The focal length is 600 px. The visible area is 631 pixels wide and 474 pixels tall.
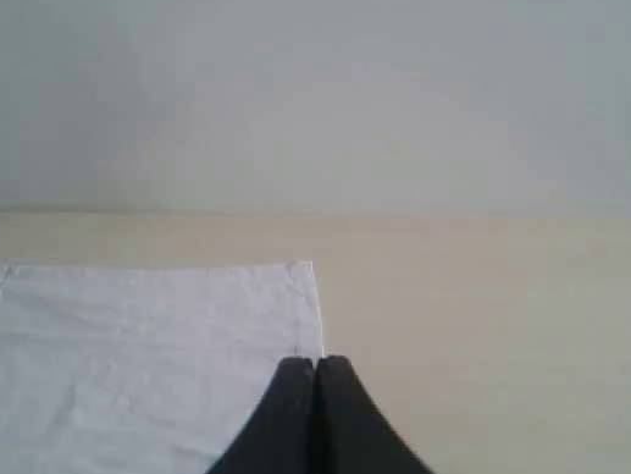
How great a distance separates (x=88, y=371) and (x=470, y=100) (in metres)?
0.45

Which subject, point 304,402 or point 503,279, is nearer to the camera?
point 304,402

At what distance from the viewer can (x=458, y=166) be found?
671mm

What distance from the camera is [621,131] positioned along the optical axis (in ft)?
2.12

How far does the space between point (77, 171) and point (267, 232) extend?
227 mm

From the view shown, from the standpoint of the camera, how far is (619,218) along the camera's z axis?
704mm

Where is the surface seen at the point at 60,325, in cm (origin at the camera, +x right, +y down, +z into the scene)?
(-20.3, 7.0, 48.1)

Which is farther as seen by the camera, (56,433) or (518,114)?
(518,114)

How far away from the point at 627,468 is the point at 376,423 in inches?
13.85

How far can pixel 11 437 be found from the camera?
37.7 centimetres

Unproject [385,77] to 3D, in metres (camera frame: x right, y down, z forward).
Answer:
(0.071, -0.163, 0.617)

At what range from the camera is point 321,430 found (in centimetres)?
9.6

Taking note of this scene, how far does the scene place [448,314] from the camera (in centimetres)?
51.5

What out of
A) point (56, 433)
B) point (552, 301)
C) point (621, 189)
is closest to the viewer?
point (56, 433)

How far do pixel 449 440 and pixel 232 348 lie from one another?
0.17 meters

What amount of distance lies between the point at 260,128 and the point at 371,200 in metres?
0.15

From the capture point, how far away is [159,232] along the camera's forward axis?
2.132ft

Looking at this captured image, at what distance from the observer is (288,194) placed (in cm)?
69.4

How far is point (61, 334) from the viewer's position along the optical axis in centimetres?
46.7

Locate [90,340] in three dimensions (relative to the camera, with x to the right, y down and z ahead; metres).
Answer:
(-0.173, 0.079, 0.464)

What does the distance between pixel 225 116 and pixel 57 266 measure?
0.742 ft

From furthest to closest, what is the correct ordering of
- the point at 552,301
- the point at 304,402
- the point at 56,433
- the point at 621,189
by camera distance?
1. the point at 621,189
2. the point at 552,301
3. the point at 56,433
4. the point at 304,402
